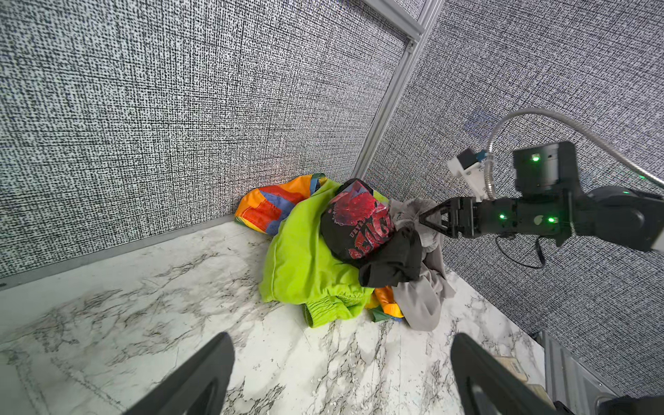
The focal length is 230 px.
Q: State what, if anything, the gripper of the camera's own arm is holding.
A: The gripper whose dark fingers show at the bottom edge is holding nothing.
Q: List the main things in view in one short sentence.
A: There is a pile of colourful clothes, a second robot arm with a gripper and a hose, speckled grey panels, and two dark gripper fingers at the bottom edge.
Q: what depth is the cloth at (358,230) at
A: approximately 41.0 centimeters
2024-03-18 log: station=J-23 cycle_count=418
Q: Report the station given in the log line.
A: J-23
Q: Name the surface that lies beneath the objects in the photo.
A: A white marble-patterned tabletop
